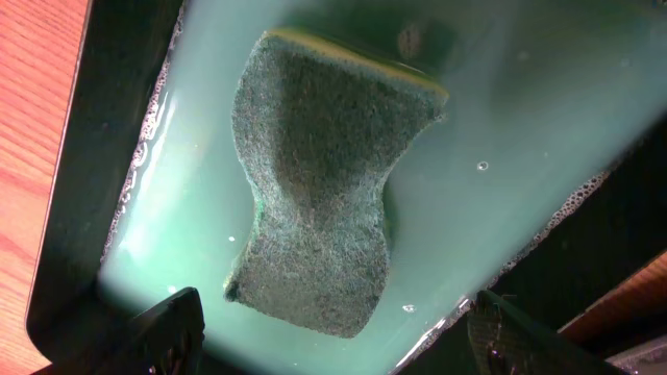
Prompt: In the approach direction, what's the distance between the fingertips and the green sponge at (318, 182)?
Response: 2.0 inches

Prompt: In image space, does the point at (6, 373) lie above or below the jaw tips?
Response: below

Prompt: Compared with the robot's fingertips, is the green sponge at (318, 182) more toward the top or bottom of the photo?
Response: top

